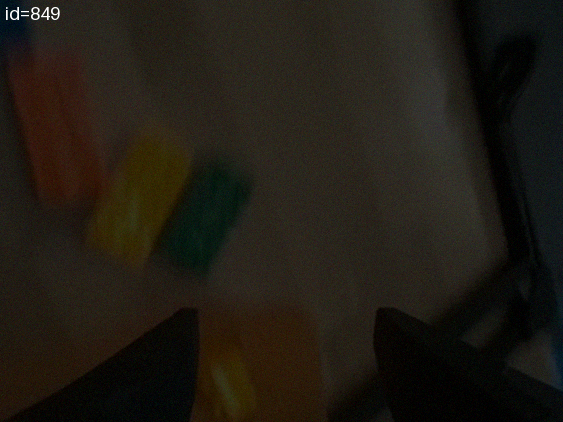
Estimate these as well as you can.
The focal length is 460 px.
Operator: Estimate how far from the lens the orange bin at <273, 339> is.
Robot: 25.9 cm
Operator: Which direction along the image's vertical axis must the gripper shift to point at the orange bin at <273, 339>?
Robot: Down
